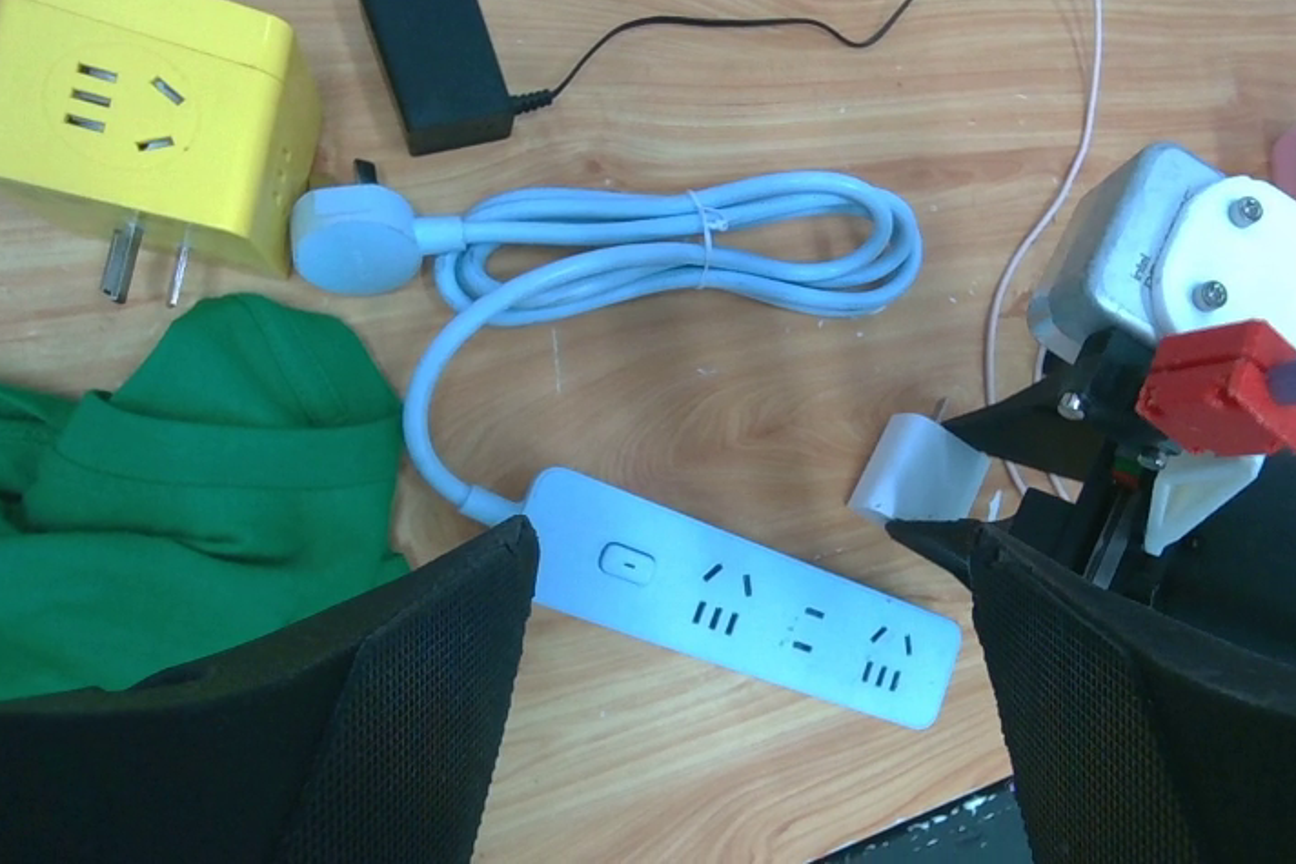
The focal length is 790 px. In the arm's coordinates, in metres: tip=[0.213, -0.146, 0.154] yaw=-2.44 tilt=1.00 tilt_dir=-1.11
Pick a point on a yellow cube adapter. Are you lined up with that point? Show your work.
Yellow cube adapter: at (141, 117)
Going straight down, the gripper lands at: (625, 517)
Error right in the picture ≈ -0.129 m
Error up in the picture ≈ 0.096 m
Picture right, in the arm's axes = (cos(yaw), sin(yaw)) = (cos(-2.44), sin(-2.44)) = (-0.764, -0.645)
Picture up, in the arm's axes = (-sin(yaw), cos(yaw)) = (0.645, -0.764)
Move = error right * picture right + error up * picture up = -0.129 * (-0.764, -0.645) + 0.096 * (0.645, -0.764) = (0.160, 0.010) m
New position = tip + move = (0.213, -0.146) + (0.160, 0.010) = (0.373, -0.136) m
Distance to move = sqrt(0.160^2 + 0.010^2) = 0.160 m
Lined up (within 0.02 m)? 0.160 >= 0.02, so no
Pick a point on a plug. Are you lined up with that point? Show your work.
Plug: at (912, 473)
Going straight down, the gripper lands at: (625, 517)
Error right in the picture ≈ 0.110 m
Error up in the picture ≈ 0.017 m
Picture right, in the arm's axes = (cos(yaw), sin(yaw)) = (cos(-2.44), sin(-2.44)) = (-0.764, -0.645)
Picture up, in the arm's axes = (-sin(yaw), cos(yaw)) = (0.645, -0.764)
Move = error right * picture right + error up * picture up = 0.110 * (-0.764, -0.645) + 0.017 * (0.645, -0.764) = (-0.073, -0.084) m
New position = tip + move = (0.213, -0.146) + (-0.073, -0.084) = (0.140, -0.230) m
Distance to move = sqrt((-0.073)^2 + (-0.084)^2) = 0.111 m
Lined up (within 0.02 m)? 0.111 >= 0.02, so no
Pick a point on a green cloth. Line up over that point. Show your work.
Green cloth: at (148, 501)
Going straight down, the gripper lands at: (625, 517)
Error right in the picture ≈ -0.130 m
Error up in the picture ≈ 0.003 m
Picture right, in the arm's axes = (cos(yaw), sin(yaw)) = (cos(-2.44), sin(-2.44)) = (-0.764, -0.645)
Picture up, in the arm's axes = (-sin(yaw), cos(yaw)) = (0.645, -0.764)
Move = error right * picture right + error up * picture up = -0.130 * (-0.764, -0.645) + 0.003 * (0.645, -0.764) = (0.101, 0.082) m
New position = tip + move = (0.213, -0.146) + (0.101, 0.082) = (0.314, -0.064) m
Distance to move = sqrt(0.101^2 + 0.082^2) = 0.130 m
Already lined up (within 0.02 m)? 0.130 >= 0.02, so no
